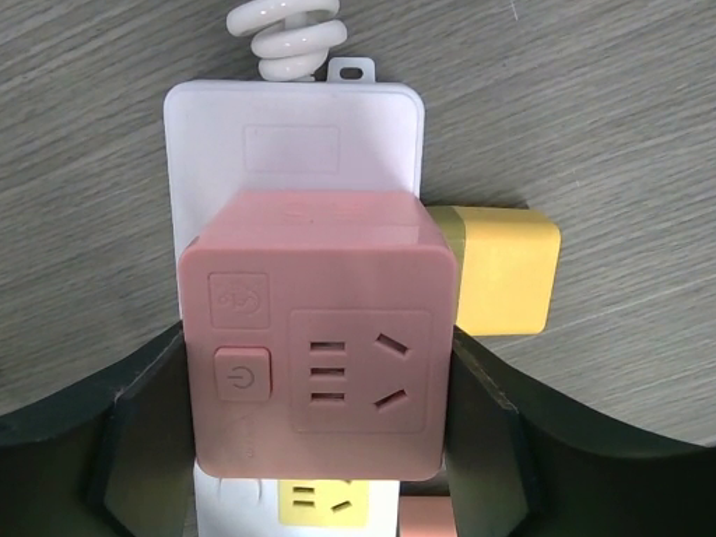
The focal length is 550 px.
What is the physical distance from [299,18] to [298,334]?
0.317 ft

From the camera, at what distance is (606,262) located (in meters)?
0.208

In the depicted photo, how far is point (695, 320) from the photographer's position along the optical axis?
0.216 metres

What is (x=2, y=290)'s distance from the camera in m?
0.208

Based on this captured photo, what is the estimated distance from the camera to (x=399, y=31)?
0.181 m

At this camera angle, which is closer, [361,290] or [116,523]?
[116,523]

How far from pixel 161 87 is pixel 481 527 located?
0.542 ft

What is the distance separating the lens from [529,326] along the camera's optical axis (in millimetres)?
187

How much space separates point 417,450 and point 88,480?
75 mm

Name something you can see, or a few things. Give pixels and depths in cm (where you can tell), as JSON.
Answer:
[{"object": "pink plug", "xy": [320, 353], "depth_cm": 12.0}, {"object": "yellow block", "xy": [506, 269], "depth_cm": 17.8}, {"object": "coiled white cord", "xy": [287, 4]}]

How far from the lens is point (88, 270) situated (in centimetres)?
20.6

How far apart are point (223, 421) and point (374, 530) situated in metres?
0.114

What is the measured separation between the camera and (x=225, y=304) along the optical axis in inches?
4.57

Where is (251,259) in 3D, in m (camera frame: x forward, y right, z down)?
(0.113, -0.022, -0.002)

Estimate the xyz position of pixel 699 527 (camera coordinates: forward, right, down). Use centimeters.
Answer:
(4.9, 3.0, 2.3)

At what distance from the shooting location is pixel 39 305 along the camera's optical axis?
21.0cm

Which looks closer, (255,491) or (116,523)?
(116,523)

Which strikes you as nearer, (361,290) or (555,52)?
(361,290)
